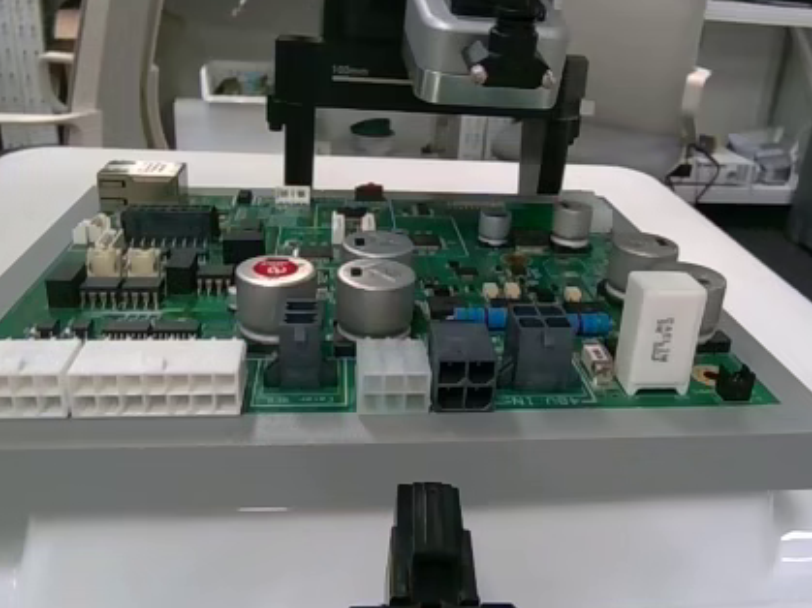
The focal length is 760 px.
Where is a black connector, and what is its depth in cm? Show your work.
Position in the image: (469, 363)
Edges: (462, 322), (462, 411)
Span in the image = 411 - 322 = 89 px
Real span ≈ 1.9 cm
Distance from the camera = focal length × real span / span in the image = 760 × 1.9 / 89 = 16.2 cm
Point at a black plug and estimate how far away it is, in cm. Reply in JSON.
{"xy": [429, 541], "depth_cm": 11.8}
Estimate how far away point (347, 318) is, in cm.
17.5
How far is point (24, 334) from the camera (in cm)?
17.6
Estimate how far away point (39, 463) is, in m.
0.139
